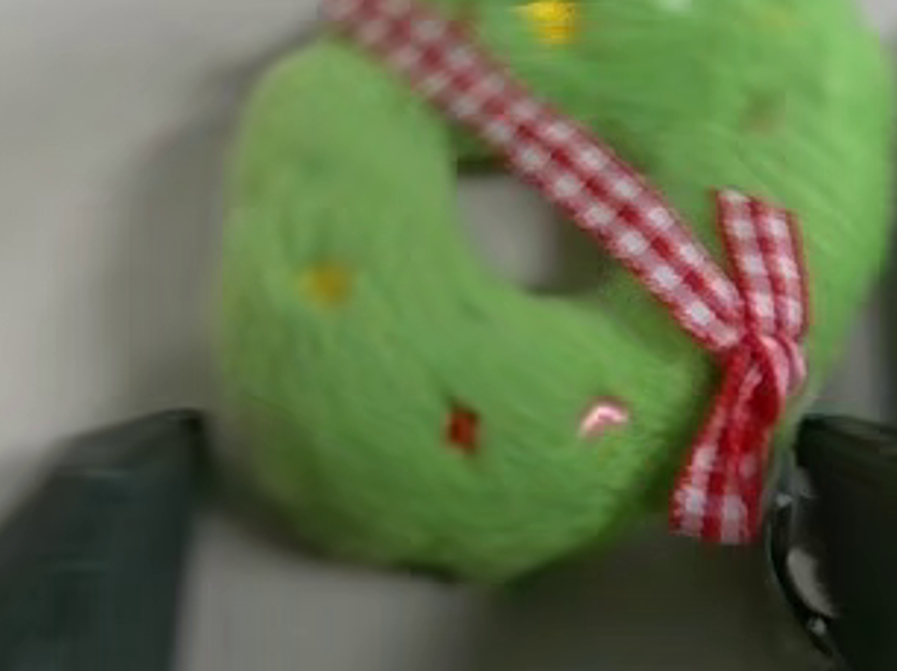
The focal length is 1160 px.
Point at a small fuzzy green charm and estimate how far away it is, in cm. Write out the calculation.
Pixel: (666, 62)
Opposite edges: (233, 198), (877, 268)
Apparent span = sqrt((877 - 233)^2 + (268 - 198)^2) = 648 px
Physical span: about 5.7 cm
Distance = focal length * physical span / apparent span = 1160 * 5.7 / 648 = 10.2 cm
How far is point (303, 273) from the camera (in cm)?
9.5
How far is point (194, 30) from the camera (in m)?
0.126
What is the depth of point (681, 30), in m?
0.106
